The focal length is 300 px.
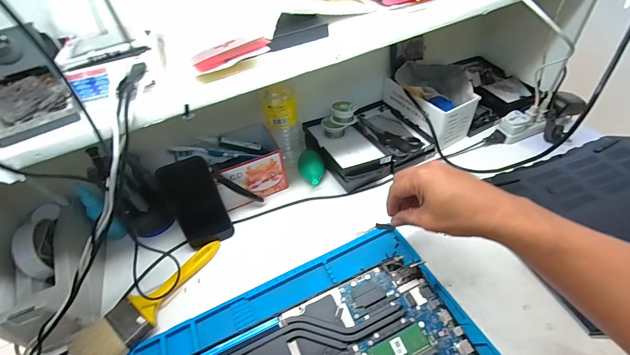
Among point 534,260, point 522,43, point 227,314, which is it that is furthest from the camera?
point 522,43

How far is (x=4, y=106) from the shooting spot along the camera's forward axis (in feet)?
0.98

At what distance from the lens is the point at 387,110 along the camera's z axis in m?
0.69

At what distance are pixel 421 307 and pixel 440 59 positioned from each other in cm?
69.3

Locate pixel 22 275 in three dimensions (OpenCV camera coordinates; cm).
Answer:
(-39.2, 13.2, 40.7)

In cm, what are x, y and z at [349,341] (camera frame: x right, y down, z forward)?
(4.0, 18.9, 35.0)

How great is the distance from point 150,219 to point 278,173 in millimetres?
233

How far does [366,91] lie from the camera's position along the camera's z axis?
67.1 cm

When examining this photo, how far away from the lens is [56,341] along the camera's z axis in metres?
0.39

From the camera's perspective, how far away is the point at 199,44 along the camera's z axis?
0.36 metres

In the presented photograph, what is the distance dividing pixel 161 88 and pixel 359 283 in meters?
0.33

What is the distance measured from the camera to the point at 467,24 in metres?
0.75

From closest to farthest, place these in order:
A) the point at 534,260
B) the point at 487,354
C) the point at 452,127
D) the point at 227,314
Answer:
the point at 534,260 < the point at 487,354 < the point at 227,314 < the point at 452,127

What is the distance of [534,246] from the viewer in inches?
11.49

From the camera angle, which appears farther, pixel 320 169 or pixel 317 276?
pixel 320 169

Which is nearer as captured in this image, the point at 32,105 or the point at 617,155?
the point at 32,105

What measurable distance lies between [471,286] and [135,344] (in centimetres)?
45.6

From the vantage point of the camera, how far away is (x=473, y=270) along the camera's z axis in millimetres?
436

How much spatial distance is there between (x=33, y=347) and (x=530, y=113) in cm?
88.1

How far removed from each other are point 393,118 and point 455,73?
5.75 inches

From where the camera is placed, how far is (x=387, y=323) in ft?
1.18

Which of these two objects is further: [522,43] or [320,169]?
[522,43]

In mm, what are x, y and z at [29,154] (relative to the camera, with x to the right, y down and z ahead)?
(-266, -21, 284)
